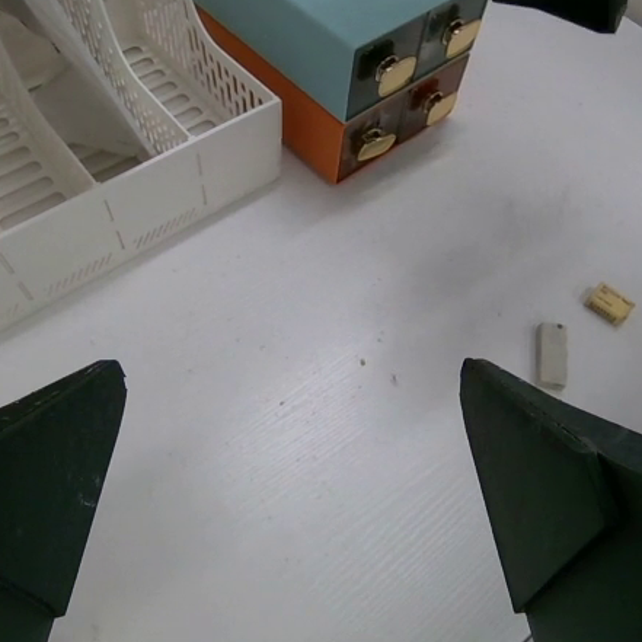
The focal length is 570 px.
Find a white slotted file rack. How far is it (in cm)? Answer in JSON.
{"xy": [15, 169], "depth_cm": 51.7}
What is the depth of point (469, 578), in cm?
36.7
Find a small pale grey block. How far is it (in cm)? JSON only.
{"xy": [551, 354], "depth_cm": 44.8}
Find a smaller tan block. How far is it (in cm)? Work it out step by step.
Pixel: (609, 302)
Opposite edges: (592, 291), (626, 316)
Size in pixels = √((626 − 592)² + (316 − 291)²) = 42 px
True size ≈ 3.3 cm
Distance from the camera = focal length × true size ÷ size in pixels = 570 × 3.3 ÷ 42 = 44.8 cm
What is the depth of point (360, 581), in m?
0.363
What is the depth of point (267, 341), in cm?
44.6
